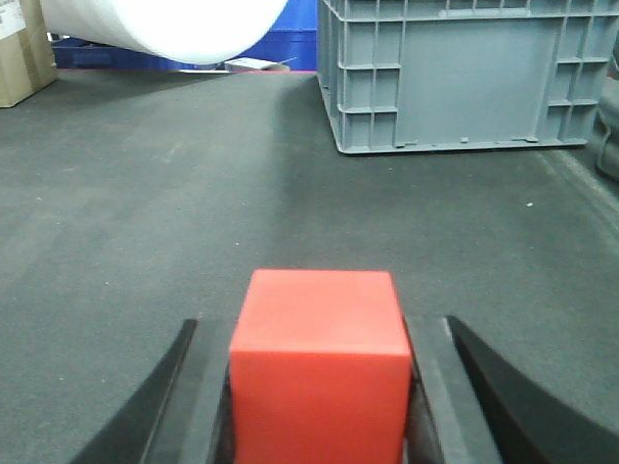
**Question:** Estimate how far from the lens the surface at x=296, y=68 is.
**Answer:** Roughly 1.555 m from the viewpoint.

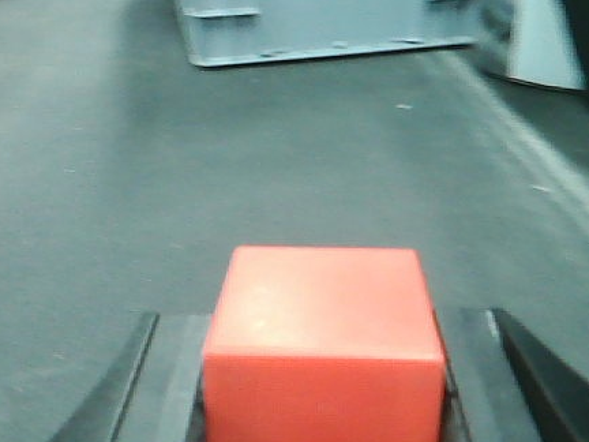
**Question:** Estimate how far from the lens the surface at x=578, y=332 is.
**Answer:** Roughly 0.434 m from the viewpoint.

